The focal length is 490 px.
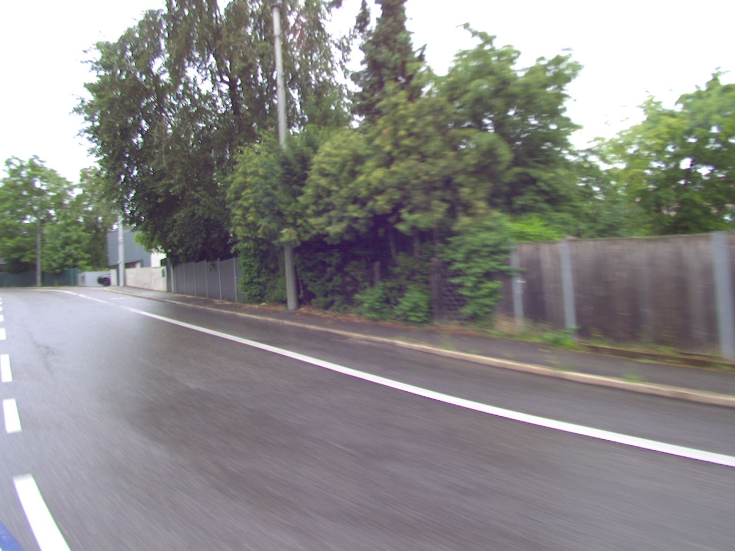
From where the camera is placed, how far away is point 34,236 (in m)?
63.7

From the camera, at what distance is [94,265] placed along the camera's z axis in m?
58.6

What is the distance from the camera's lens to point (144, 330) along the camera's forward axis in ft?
44.5

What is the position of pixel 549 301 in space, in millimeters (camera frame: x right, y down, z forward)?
(3348, 465, 9065)

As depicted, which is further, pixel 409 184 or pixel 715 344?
pixel 409 184

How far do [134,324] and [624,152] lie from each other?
1497 cm

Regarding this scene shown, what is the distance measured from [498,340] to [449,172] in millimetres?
3493

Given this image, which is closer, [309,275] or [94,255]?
[309,275]

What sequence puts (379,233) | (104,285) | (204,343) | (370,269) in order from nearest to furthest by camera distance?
(204,343)
(379,233)
(370,269)
(104,285)

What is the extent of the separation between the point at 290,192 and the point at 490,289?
24.6 feet

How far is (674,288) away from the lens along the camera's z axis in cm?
751

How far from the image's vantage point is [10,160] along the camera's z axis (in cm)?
5411

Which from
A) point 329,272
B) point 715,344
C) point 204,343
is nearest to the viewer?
point 715,344

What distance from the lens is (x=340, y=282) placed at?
14.0m

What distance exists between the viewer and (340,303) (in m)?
14.1

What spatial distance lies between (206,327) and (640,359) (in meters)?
10.5

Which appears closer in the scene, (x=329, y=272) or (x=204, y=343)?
(x=204, y=343)

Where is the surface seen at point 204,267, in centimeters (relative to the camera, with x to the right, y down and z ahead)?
(-767, -38, 2333)

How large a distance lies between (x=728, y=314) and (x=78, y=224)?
220 ft

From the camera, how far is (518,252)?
9556 mm

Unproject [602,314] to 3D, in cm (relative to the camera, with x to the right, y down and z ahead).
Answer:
(397, 64, 833)

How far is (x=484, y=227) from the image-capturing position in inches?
424

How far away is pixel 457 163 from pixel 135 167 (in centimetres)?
1471
